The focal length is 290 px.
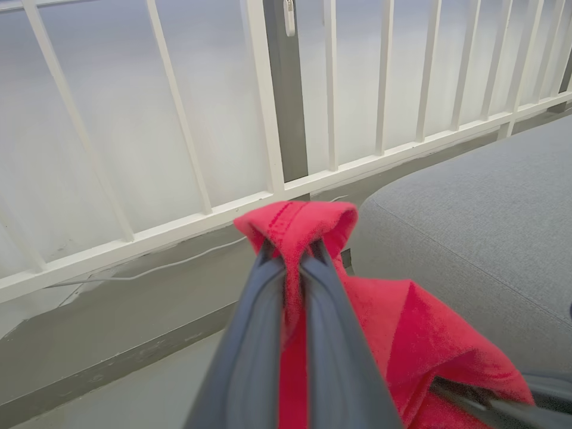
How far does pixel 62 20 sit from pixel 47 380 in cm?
80.7

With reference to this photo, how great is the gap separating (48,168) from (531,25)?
5.695 feet

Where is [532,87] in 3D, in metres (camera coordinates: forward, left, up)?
(1.320, -1.165, 0.597)

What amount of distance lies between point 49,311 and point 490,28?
1.75m

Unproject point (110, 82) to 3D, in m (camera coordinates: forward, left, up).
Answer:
(0.727, 0.458, 0.345)

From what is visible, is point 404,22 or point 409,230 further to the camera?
point 404,22

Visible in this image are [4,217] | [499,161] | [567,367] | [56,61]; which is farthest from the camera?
[499,161]

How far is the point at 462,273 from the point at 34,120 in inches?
38.84

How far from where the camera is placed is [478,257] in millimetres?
454

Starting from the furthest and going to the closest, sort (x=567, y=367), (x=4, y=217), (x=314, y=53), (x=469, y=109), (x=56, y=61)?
(x=469, y=109), (x=314, y=53), (x=4, y=217), (x=56, y=61), (x=567, y=367)

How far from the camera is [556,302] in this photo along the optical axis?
373mm

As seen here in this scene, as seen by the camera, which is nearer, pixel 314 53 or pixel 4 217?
pixel 4 217

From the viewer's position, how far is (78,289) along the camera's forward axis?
0.83 meters

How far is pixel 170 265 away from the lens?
0.87 metres

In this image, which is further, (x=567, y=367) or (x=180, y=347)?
(x=180, y=347)

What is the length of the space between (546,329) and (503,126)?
116.8cm

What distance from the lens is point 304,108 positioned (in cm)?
98.0

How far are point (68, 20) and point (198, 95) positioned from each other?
342 millimetres

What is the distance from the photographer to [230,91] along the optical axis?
0.89 m

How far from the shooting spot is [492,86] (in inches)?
43.89

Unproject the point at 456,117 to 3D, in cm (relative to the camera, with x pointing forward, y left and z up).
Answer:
(106.6, -63.4, 36.3)

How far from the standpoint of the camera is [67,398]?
24.56 inches

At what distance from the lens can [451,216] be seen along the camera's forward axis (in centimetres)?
52.1
